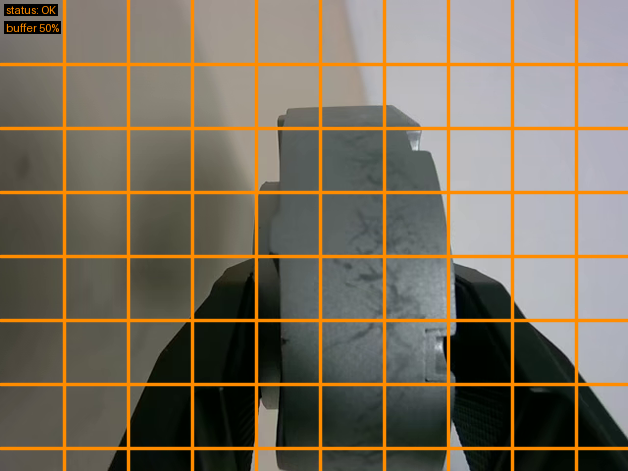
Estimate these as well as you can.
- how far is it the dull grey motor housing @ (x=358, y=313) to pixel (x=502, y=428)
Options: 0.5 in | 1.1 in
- 1.1 in
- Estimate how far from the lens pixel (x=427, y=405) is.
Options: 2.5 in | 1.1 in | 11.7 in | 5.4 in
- 2.5 in
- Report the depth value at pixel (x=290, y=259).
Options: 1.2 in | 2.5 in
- 2.5 in
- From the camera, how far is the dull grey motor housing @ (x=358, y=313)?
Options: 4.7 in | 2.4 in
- 2.4 in
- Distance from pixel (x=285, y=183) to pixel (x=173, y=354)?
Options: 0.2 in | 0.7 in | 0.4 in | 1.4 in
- 1.4 in
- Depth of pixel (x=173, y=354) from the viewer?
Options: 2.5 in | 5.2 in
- 2.5 in
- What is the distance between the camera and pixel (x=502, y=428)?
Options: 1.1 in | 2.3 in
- 2.3 in
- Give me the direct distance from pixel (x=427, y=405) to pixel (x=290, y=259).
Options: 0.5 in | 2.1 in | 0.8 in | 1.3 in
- 1.3 in
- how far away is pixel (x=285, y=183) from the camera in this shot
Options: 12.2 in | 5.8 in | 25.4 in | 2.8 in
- 2.8 in
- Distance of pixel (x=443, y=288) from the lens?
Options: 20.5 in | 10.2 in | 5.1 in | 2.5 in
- 2.5 in
